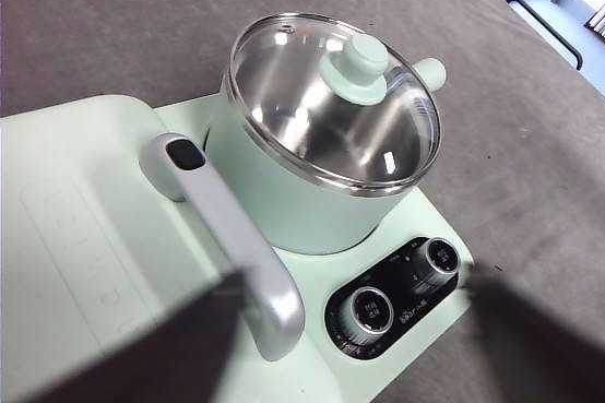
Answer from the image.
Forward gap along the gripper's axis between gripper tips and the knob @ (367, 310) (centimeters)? 16.8 cm
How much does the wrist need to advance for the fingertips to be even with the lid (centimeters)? 20.8 cm
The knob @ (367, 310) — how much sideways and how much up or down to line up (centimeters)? 0.5 cm to the right, 13.9 cm down
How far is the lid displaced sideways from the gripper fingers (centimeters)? 1.8 cm to the left
